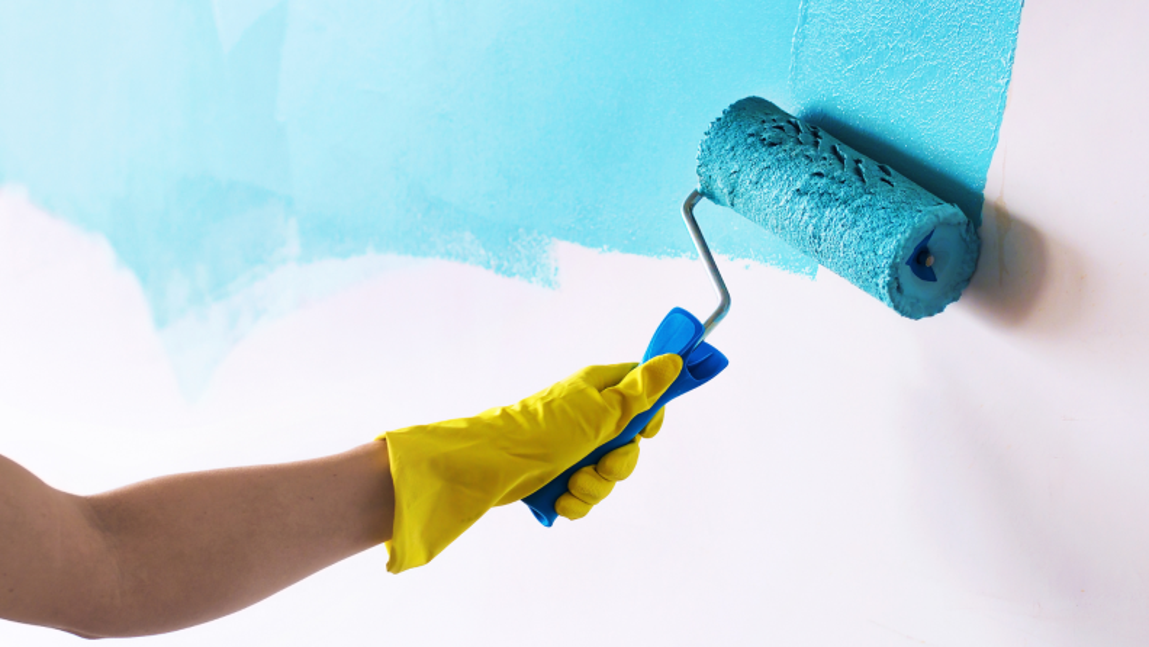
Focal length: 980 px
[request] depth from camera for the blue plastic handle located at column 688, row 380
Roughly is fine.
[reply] ~23 in
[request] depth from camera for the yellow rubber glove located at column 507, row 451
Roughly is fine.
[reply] ~23 in
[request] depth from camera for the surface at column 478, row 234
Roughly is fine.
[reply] ~32 in
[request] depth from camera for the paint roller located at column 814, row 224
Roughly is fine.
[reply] ~21 in
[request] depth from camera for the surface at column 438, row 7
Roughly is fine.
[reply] ~31 in
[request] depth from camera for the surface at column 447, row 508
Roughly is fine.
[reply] ~23 in
